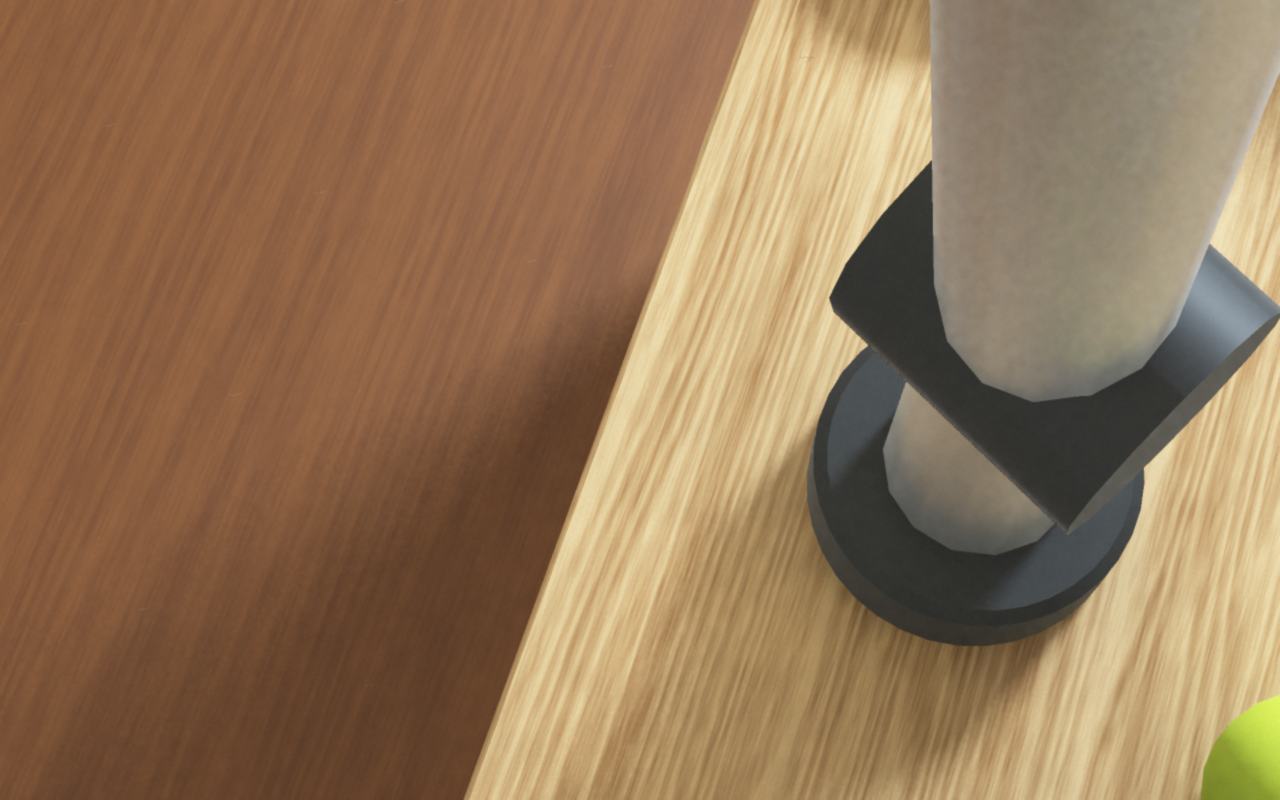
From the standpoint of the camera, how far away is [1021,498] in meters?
0.69

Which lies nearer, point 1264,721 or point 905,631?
point 1264,721

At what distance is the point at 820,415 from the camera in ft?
2.52

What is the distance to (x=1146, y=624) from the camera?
2.555 ft

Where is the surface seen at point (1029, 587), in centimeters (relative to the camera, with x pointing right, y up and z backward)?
(11.9, -5.7, -74.6)

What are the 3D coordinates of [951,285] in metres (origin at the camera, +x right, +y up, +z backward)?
(0.070, 0.026, -0.550)

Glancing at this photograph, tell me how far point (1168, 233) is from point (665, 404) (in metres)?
0.35

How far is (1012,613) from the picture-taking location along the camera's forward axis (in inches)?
29.33

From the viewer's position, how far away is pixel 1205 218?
18.53 inches

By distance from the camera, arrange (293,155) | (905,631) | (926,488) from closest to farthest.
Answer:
1. (926,488)
2. (905,631)
3. (293,155)

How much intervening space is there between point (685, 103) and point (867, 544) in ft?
3.32

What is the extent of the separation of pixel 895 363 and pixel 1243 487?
0.21 meters

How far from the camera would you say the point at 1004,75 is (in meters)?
0.38

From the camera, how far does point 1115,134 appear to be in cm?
38.9

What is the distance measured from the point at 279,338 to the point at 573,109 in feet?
0.87

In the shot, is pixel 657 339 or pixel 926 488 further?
pixel 657 339

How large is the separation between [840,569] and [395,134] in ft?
3.31

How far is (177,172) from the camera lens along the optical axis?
5.605 feet

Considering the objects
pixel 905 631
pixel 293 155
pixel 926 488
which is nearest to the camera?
pixel 926 488

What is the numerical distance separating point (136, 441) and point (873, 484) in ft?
3.21

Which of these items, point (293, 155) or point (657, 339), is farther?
point (293, 155)

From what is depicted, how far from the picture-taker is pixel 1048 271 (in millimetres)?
478

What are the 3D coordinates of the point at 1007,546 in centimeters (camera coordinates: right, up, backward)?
(11.2, -4.5, -74.3)
